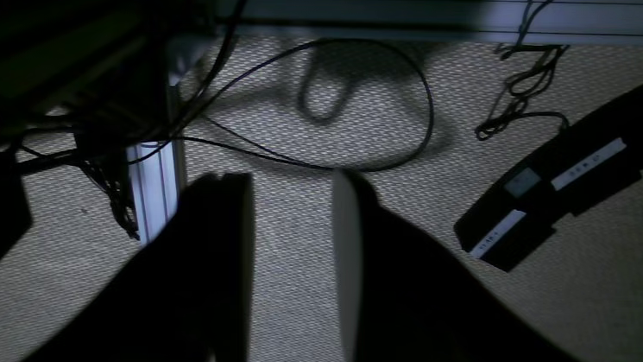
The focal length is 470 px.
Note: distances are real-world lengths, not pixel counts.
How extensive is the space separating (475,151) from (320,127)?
231mm

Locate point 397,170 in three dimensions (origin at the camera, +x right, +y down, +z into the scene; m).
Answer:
(0.111, -0.014, 0.720)

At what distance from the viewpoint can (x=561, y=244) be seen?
31.09 inches

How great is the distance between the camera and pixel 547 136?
71.5 centimetres

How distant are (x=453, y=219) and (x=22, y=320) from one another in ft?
2.533

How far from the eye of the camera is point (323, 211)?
0.725m

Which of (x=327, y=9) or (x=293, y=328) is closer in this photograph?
(x=327, y=9)

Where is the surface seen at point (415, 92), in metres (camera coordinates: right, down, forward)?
(0.126, -0.119, 0.667)

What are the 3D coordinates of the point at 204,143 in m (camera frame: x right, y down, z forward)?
(-0.168, -0.053, 0.672)

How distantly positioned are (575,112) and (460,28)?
0.247 m

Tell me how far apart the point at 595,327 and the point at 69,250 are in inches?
36.58

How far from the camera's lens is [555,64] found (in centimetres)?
66.9

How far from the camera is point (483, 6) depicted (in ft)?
1.855

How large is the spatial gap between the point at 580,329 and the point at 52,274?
936 millimetres

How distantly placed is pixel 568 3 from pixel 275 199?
439 mm

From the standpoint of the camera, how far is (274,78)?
0.643 metres

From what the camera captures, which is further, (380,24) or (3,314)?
(3,314)

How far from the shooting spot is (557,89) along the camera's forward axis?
0.683 metres

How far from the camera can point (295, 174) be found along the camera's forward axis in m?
0.697

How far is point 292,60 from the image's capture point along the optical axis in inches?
25.07
